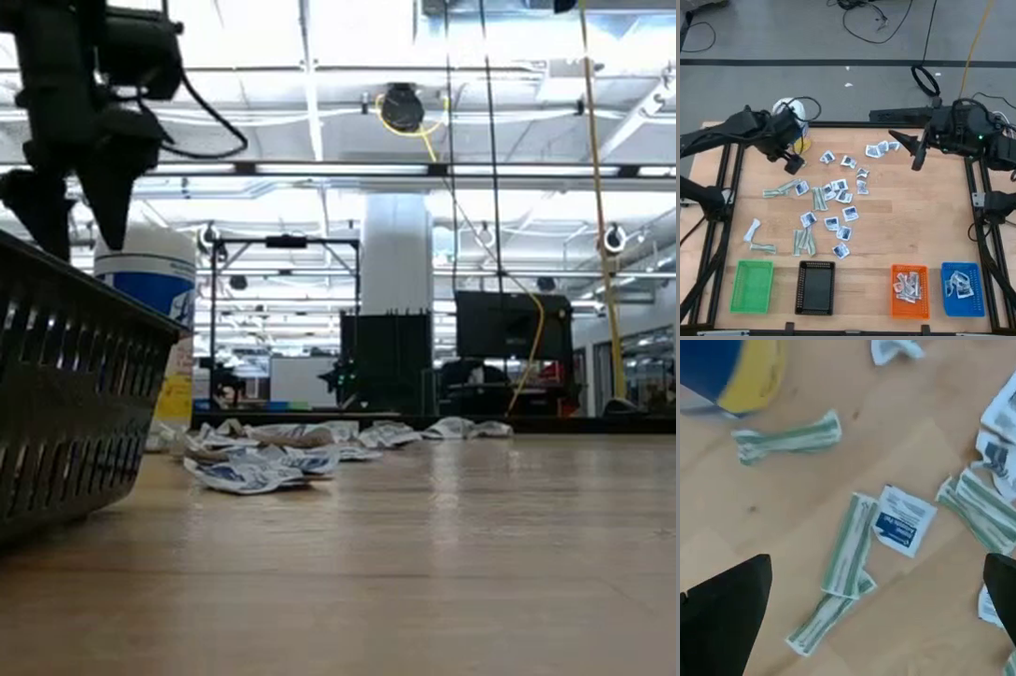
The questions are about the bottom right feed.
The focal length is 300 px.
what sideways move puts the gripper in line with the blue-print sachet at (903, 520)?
right 3.5 cm

